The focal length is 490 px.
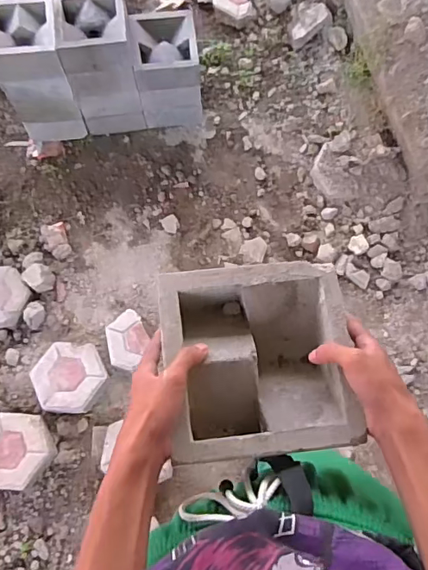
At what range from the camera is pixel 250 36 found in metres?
1.825

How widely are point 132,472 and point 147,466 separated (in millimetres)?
16

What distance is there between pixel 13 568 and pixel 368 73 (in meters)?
1.798

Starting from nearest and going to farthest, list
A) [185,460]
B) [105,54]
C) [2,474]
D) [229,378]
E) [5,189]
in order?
[185,460] < [229,378] < [2,474] < [105,54] < [5,189]

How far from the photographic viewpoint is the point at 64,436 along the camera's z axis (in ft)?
4.509

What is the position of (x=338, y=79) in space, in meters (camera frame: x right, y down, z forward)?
(0.431, -0.704, 1.705)

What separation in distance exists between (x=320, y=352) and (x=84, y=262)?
1.231 m

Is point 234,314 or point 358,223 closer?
point 234,314

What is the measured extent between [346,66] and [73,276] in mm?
1147

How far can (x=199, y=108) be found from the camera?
65.72 inches

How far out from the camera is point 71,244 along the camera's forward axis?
5.342 ft

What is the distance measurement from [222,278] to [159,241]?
3.682 feet

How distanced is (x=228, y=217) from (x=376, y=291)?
0.545 meters

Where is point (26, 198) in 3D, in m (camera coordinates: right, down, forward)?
(-0.623, -0.285, 1.676)

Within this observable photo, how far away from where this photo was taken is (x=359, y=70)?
1649 mm

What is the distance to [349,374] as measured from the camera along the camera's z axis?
1.567 ft

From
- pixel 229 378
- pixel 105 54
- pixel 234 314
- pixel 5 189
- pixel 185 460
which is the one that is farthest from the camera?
pixel 5 189

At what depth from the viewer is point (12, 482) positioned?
1307mm

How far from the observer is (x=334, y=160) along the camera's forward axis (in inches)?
64.03

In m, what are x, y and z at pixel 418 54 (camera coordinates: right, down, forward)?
(0.607, -0.682, 1.465)

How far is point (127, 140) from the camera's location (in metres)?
1.747

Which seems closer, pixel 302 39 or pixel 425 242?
pixel 425 242

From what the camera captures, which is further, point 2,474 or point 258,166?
point 258,166
